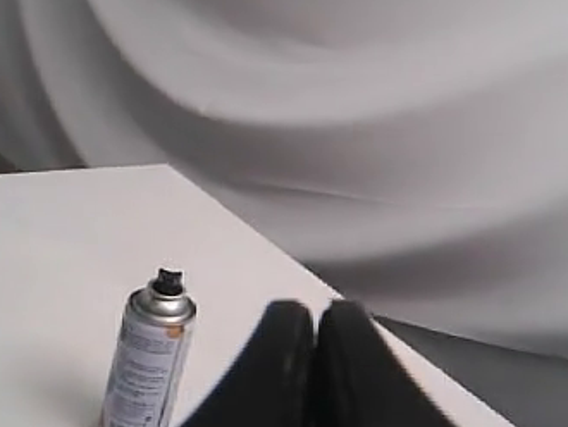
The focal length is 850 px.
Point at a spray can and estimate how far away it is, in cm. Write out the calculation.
Position in the image: (157, 324)
Edges: (115, 356), (181, 371)
Size in the image = sqrt((181 - 115)^2 + (371 - 356)^2) = 68 px
Real size ≈ 5.7 cm
Depth = focal length * real size / size in the image = 850 * 5.7 / 68 = 71.2 cm
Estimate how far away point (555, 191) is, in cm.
114.2
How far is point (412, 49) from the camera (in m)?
1.288
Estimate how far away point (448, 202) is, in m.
1.261
